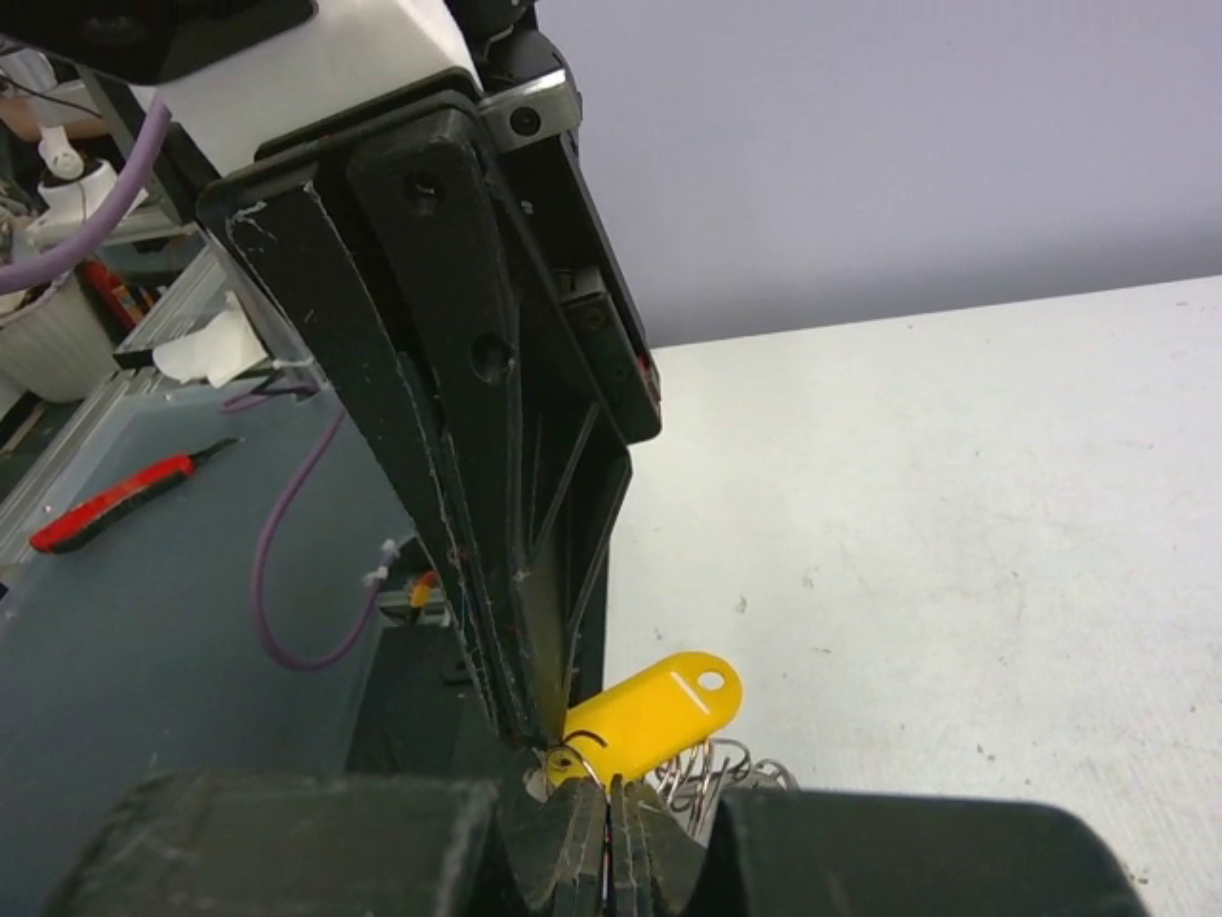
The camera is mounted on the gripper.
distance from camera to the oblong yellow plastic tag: 16.2 cm.
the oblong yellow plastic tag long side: 4.6 cm.
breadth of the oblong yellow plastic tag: 1.8 cm.
